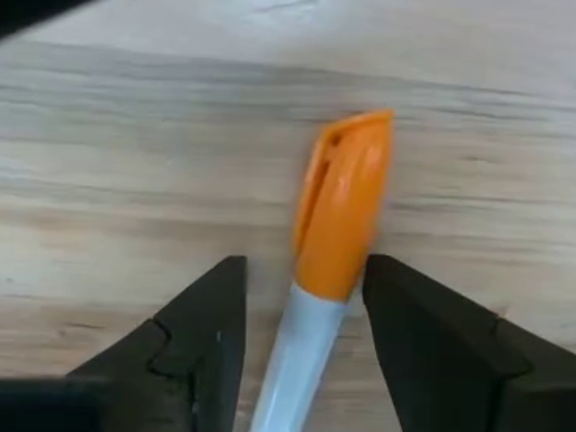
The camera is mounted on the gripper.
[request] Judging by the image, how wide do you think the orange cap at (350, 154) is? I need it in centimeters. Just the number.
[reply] 1.4
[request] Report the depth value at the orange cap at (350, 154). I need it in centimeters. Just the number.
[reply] 9.1
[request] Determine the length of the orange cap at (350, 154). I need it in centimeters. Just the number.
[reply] 3.4
